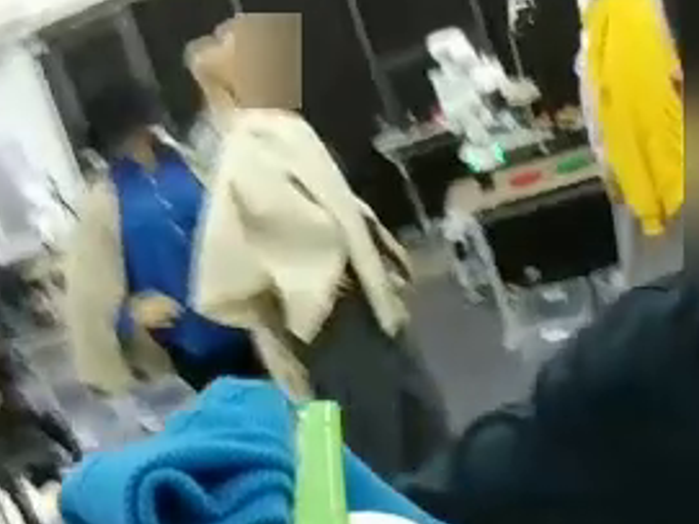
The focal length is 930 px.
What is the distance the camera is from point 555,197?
13.299ft

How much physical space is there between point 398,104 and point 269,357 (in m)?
4.730

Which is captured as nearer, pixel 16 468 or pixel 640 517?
pixel 640 517

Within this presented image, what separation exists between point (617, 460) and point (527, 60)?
532.7 cm

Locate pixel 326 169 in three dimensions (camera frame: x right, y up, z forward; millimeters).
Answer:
(-57, 229, 2311)

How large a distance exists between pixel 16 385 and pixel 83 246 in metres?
1.399

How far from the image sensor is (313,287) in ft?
7.233

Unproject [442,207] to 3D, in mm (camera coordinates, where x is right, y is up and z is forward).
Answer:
(675, 391, 6781)

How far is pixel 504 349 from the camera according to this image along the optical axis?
4389 mm

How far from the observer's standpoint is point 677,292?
0.688m

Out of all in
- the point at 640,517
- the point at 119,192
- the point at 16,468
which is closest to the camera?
the point at 640,517

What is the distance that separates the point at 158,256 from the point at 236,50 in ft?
1.954

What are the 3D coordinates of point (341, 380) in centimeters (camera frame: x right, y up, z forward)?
(-1.9, -29.9, 234.7)

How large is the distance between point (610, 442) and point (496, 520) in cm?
10.8

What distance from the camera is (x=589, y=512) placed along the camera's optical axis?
2.255 feet

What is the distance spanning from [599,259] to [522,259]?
37.9 cm

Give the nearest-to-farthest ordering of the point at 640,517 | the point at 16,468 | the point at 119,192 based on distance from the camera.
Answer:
the point at 640,517
the point at 16,468
the point at 119,192

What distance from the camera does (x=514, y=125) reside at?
4.742 meters

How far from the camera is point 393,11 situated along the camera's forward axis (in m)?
6.691

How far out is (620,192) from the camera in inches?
104.53

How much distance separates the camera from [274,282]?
7.227 feet
